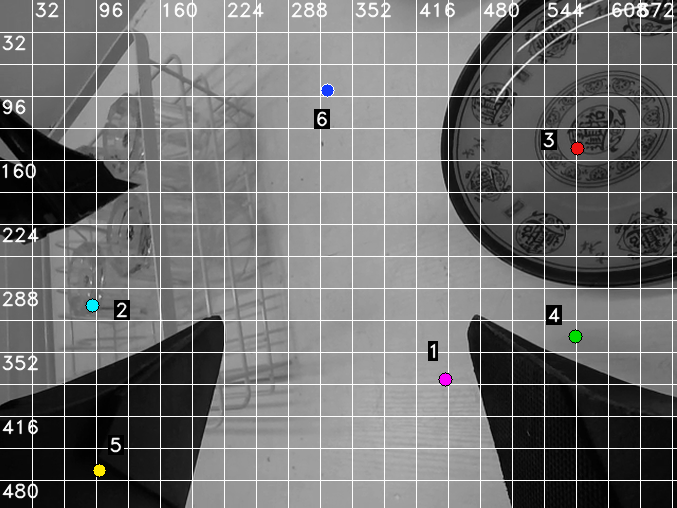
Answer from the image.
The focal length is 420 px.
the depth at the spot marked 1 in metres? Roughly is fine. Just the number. 0.26
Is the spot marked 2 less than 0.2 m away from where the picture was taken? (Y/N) N
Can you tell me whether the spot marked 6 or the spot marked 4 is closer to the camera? spot marked 4
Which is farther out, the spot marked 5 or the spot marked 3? spot marked 3
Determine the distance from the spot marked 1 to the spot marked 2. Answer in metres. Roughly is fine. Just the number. 0.30
